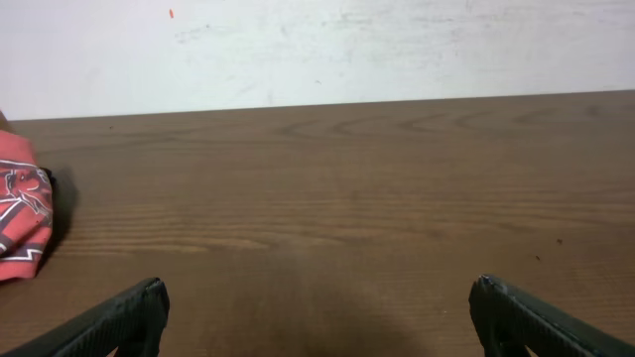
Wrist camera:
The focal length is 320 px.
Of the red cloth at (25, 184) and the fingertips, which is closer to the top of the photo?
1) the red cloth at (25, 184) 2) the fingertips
1
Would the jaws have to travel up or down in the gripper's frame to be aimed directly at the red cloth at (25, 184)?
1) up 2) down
2
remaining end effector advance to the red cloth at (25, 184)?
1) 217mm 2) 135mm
1
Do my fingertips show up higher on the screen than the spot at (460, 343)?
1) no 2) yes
2
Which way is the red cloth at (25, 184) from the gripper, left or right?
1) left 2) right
1
